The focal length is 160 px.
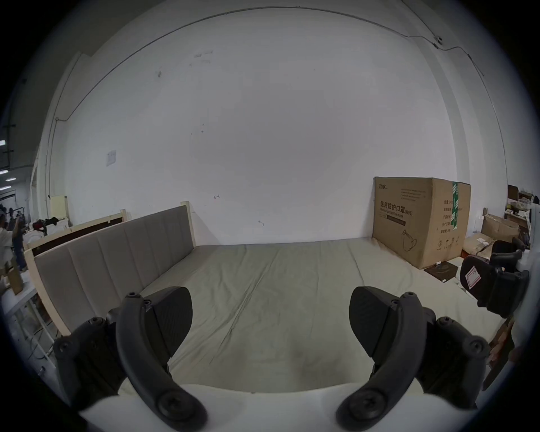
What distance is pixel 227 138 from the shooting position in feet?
3.57

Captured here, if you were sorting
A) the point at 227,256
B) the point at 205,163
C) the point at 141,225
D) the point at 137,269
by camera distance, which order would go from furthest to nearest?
1. the point at 205,163
2. the point at 227,256
3. the point at 141,225
4. the point at 137,269

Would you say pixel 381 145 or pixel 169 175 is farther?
pixel 169 175

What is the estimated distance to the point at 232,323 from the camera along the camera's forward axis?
46.3 centimetres

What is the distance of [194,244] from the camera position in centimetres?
122.9

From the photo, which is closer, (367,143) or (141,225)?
(141,225)

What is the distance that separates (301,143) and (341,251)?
804mm

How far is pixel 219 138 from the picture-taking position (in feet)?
3.58

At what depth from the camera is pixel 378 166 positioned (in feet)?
3.48

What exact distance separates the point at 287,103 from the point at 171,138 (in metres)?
1.00

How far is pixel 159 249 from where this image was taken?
0.79 metres

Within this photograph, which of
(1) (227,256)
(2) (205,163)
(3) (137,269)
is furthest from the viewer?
(2) (205,163)

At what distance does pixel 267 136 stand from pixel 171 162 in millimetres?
831

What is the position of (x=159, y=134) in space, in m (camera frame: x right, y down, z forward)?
(-0.992, -0.743, 1.091)

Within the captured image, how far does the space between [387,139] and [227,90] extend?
54.30 inches

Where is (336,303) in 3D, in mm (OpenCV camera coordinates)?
(253, 329, 519)

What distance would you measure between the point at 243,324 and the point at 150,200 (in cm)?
137.7

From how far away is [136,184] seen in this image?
1.20 meters

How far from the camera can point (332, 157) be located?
1.08m

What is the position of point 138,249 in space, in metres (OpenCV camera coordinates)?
(-0.671, 0.165, 0.625)

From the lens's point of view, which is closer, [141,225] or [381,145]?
[141,225]

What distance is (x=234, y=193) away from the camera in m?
1.18

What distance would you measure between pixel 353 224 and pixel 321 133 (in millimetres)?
750
